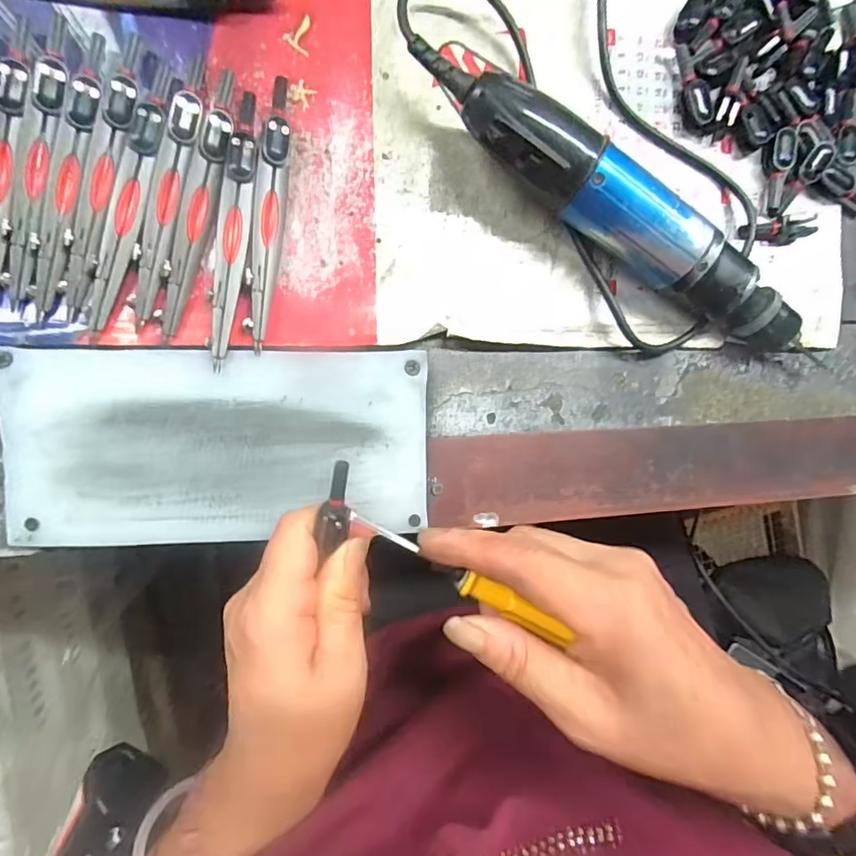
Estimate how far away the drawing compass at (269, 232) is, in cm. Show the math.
Edge pixels: (282, 76), (257, 353)
Physical size parallel to the image plane ≈ 13.6 cm
Size in pixels = √((282 - 257)² + (353 - 76)²) = 278 px
Focal length ≈ 530 px
Distance = focal length × physical size / size in pixels = 530 × 13.6 / 278 = 25.9 cm
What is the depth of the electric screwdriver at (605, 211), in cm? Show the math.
Edge pixels: (407, 39), (795, 346)
Physical size parallel to the image plane ≈ 25.3 cm
Size in pixels = √((795 - 407)² + (346 - 39)²) = 495 px
Distance = focal length × physical size / size in pixels = 530 × 25.3 / 495 = 27.1 cm
